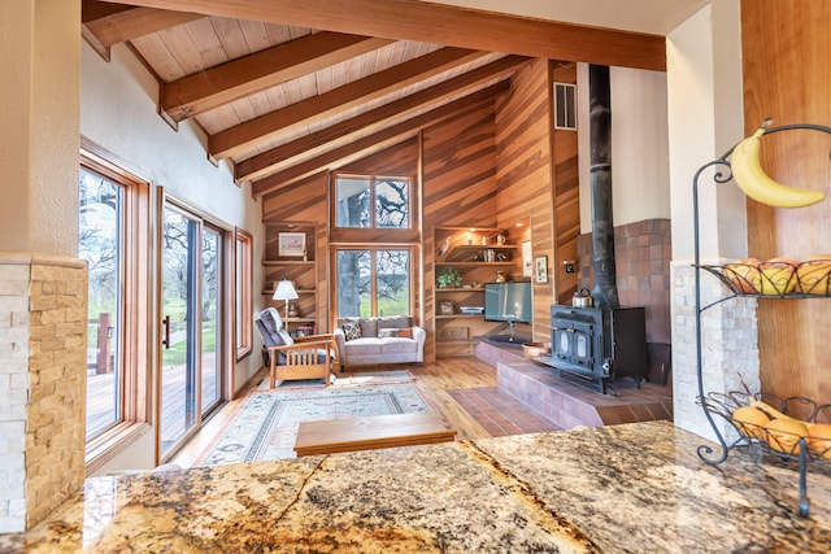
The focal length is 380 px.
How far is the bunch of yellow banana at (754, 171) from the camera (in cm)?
92.6
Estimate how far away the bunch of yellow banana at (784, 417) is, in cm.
94.7
